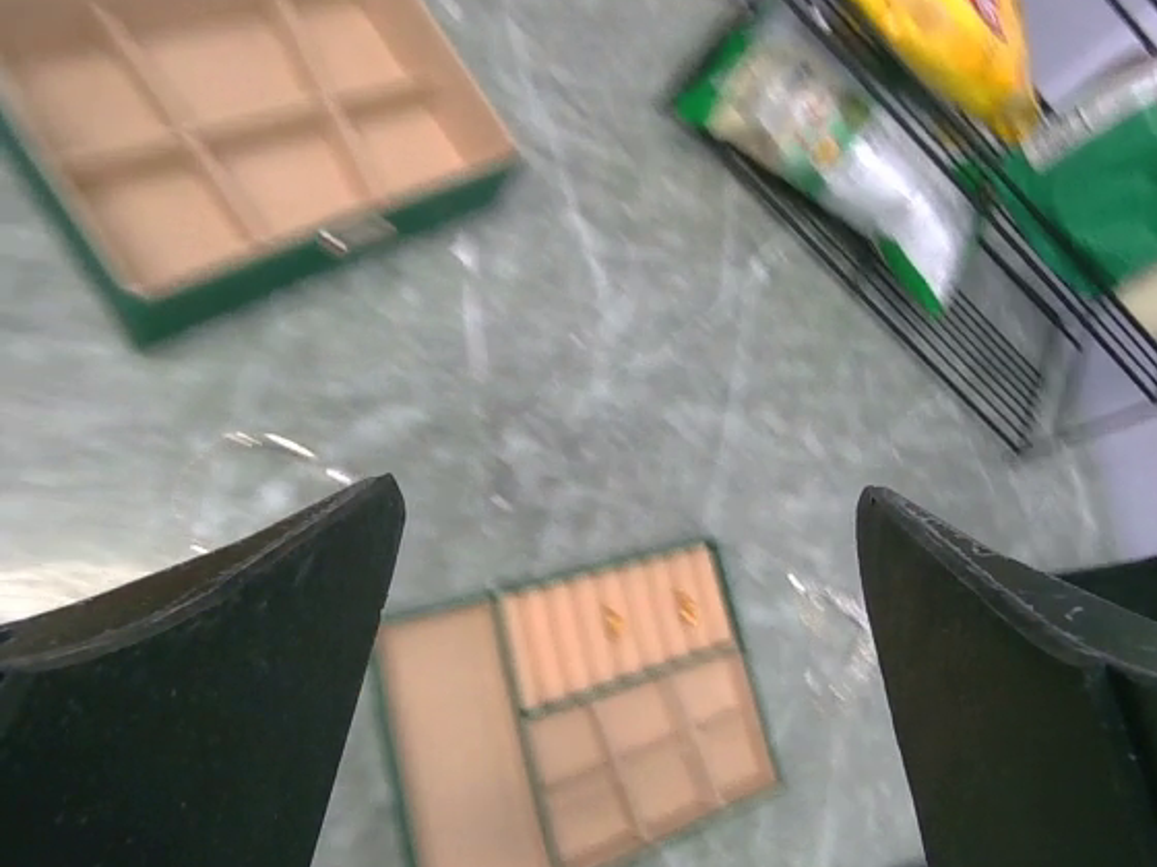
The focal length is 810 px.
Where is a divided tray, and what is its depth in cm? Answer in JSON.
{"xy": [575, 717], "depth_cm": 44.9}
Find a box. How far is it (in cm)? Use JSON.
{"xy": [240, 104], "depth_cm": 47.5}
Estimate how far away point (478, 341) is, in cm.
50.1
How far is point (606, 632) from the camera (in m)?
0.465
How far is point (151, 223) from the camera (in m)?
0.430
